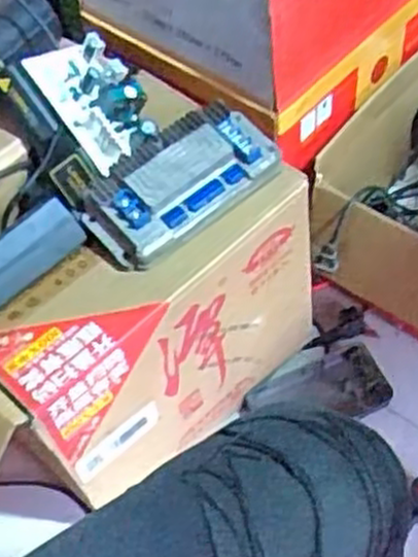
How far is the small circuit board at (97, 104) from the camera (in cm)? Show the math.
Edge pixels: (21, 60), (108, 173)
Real size ≈ 13.3 cm
Size in pixels = √((108 − 21)² + (173 − 60)²) = 143 px
Focal length ≈ 810 px
Depth = focal length × real size ÷ size in pixels = 810 × 13.3 ÷ 143 = 75.3 cm
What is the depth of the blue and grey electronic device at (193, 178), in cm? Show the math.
Edge pixels: (97, 241), (257, 127)
Real size ≈ 17.4 cm
Size in pixels = √((257 − 97)² + (241 − 127)²) = 196 px
Depth = focal length × real size ÷ size in pixels = 810 × 17.4 ÷ 196 = 71.9 cm
